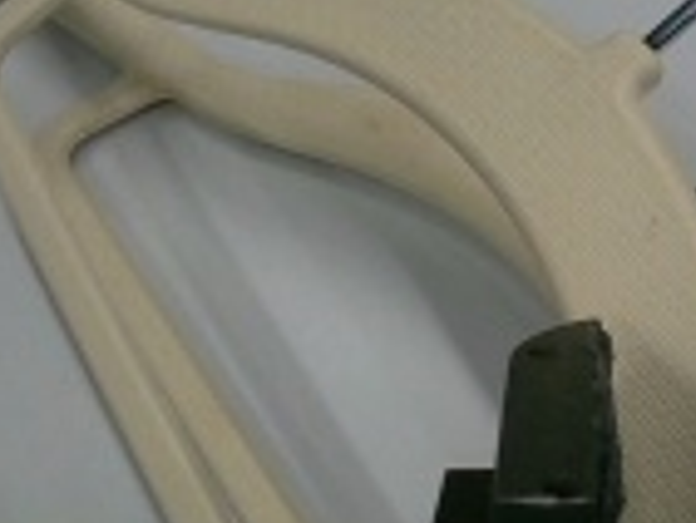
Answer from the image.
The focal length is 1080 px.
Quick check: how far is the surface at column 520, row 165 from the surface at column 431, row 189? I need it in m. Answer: roughly 0.060 m
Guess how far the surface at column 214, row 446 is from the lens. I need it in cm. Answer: Looks like 15.3 cm.
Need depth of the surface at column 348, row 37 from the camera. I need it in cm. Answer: Roughly 12.5 cm.
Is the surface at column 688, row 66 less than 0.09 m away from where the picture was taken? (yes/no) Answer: No.
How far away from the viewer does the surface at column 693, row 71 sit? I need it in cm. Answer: Around 17.7 cm.
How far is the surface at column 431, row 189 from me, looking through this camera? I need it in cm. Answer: Somewhere near 16.5 cm.
